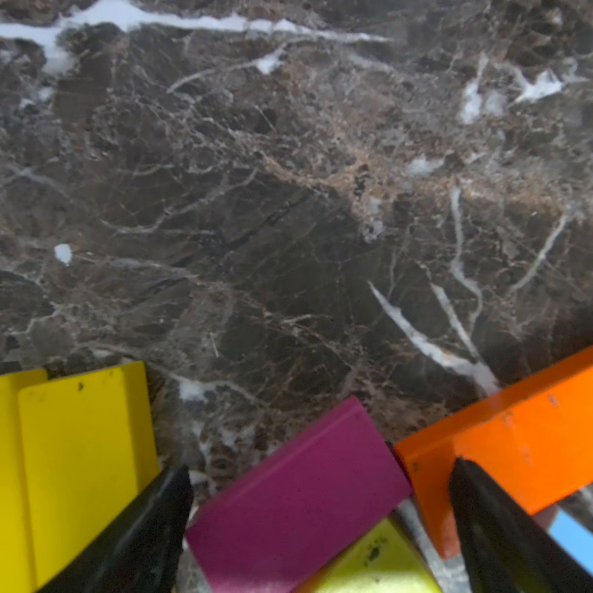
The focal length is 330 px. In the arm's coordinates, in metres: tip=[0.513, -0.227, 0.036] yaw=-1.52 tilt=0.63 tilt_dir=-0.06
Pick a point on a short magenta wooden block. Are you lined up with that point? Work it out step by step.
Short magenta wooden block: pixel (295, 498)
Where the gripper would land if lowered straight down: (315, 475)
Offset right in the picture ≈ -0.005 m
Offset up in the picture ≈ -0.006 m
Picture right, in the arm's axes = (cos(yaw), sin(yaw)) = (cos(-1.52), sin(-1.52)) = (0.051, -0.999)
Picture up, in the arm's axes = (-sin(yaw), cos(yaw)) = (0.999, 0.051)
Move = offset right × picture right + offset up × picture up = -0.005 × (0.051, -0.999) + (-0.006) × (0.999, 0.051) = (-0.006, 0.005) m
Target = tip + move = (0.513, -0.227) + (-0.006, 0.005) = (0.507, -0.222) m
Length of the move = √((-0.006)² + 0.005²) = 0.008 m
Lined up (within 0.02 m)? 0.008 < 0.02, so yes
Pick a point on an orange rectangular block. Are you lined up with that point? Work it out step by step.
Orange rectangular block: pixel (552, 425)
Where the gripper would land if lowered straight down: (315, 475)
Offset right in the picture ≈ 0.072 m
Offset up in the picture ≈ 0.012 m
Picture right, in the arm's axes = (cos(yaw), sin(yaw)) = (cos(-1.52), sin(-1.52)) = (0.051, -0.999)
Picture up, in the arm's axes = (-sin(yaw), cos(yaw)) = (0.999, 0.051)
Move = offset right × picture right + offset up × picture up = 0.072 × (0.051, -0.999) + 0.012 × (0.999, 0.051) = (0.016, -0.071) m
Target = tip + move = (0.513, -0.227) + (0.016, -0.071) = (0.529, -0.298) m
Length of the move = √(0.016² + (-0.071)²) = 0.073 m
Lined up (within 0.02 m)? 0.073 ≥ 0.02, so no
